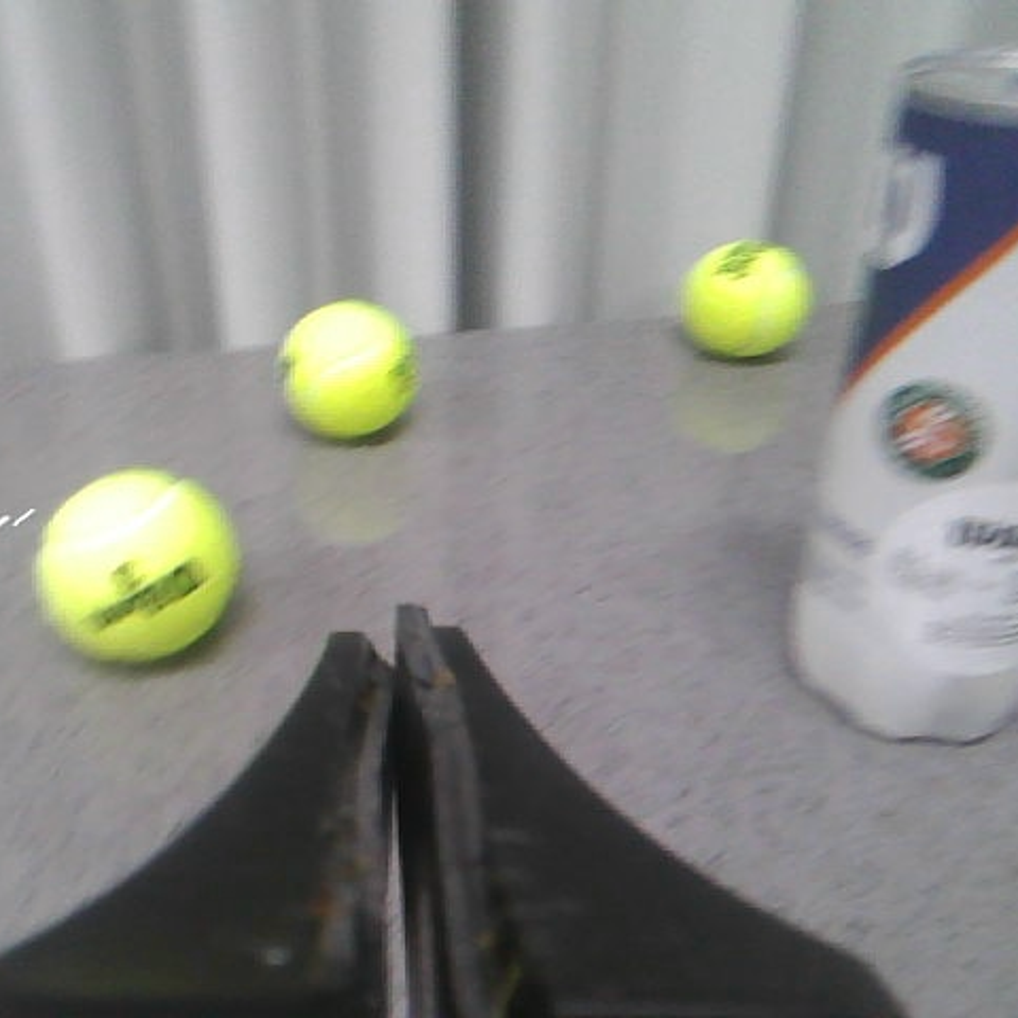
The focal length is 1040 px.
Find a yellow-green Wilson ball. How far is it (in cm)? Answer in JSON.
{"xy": [749, 291], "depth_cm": 57.6}
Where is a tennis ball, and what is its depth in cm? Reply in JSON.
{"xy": [141, 560], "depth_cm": 35.4}
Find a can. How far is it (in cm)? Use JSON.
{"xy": [932, 577], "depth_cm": 31.4}
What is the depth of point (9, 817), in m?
0.327
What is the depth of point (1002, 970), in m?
0.274
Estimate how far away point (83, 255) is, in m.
0.602
